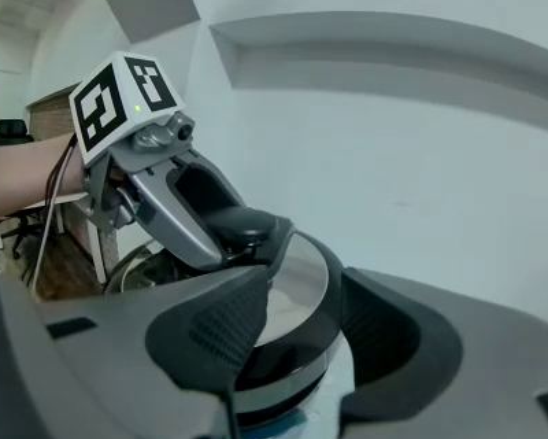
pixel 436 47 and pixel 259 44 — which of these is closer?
pixel 436 47

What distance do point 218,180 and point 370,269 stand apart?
20.75 inches

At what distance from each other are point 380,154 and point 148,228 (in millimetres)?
524

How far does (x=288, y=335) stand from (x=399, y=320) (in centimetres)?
8.4

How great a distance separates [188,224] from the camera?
155 mm

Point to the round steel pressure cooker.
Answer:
(284, 384)

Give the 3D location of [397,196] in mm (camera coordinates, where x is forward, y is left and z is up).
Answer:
(489, -329, 49)

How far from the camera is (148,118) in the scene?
13.4 cm

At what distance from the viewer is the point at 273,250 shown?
0.170 meters

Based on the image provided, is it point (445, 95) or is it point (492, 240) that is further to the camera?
point (492, 240)

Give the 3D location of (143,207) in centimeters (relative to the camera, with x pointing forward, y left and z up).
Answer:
(15.2, 10.1, 0.5)

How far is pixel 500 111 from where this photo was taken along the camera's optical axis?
0.298m

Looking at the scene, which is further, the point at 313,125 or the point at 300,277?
the point at 313,125

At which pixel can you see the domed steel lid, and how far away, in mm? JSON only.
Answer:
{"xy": [299, 280], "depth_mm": 180}

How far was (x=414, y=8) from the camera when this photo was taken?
21.5 centimetres

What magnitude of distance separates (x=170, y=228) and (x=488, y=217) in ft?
2.292

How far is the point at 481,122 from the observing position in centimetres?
33.4

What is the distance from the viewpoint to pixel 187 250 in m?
0.158

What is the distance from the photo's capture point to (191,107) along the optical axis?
1.622 feet
